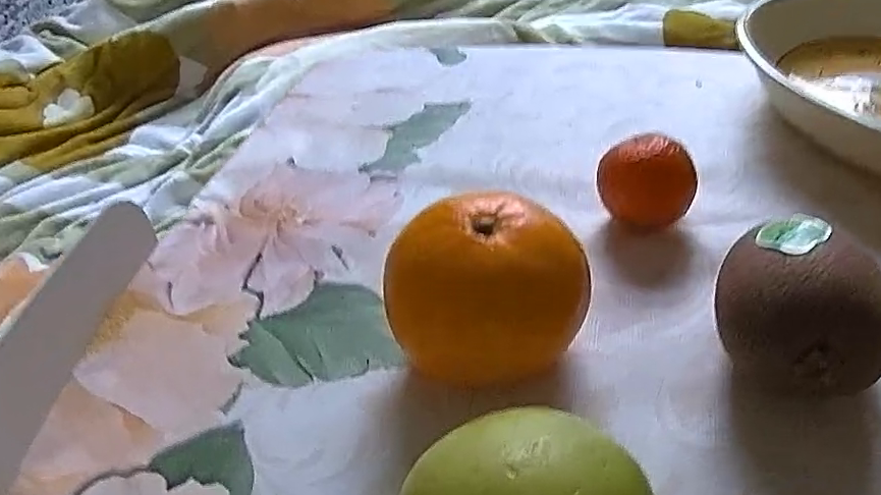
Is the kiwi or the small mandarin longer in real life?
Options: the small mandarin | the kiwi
the kiwi
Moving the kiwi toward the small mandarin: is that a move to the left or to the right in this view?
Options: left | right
left
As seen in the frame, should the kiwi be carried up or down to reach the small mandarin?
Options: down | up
up
